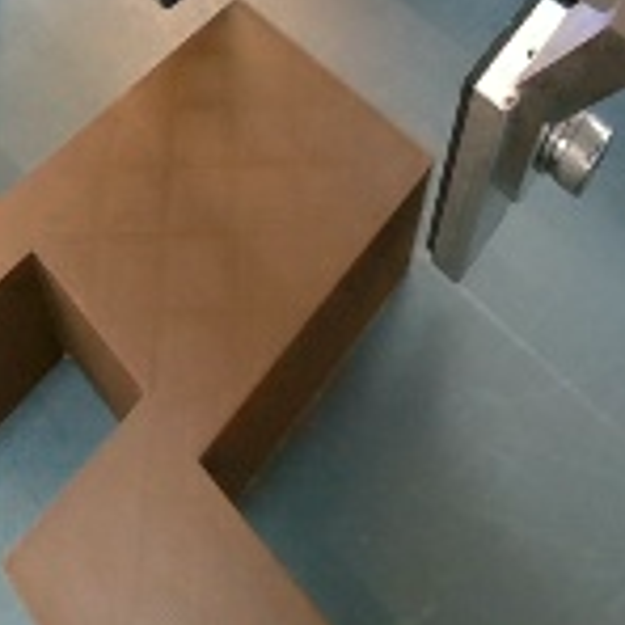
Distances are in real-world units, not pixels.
Q: Length of the straight line joining the point at (504, 69) and the point at (90, 175)?
A: Looks like 8.2 centimeters.
Q: What's the camera depth reading for the point at (504, 69)?
A: Maybe 11.1 centimeters.
Q: What's the distance from my viewpoint to the point at (90, 175)?
A: About 13.3 centimeters.
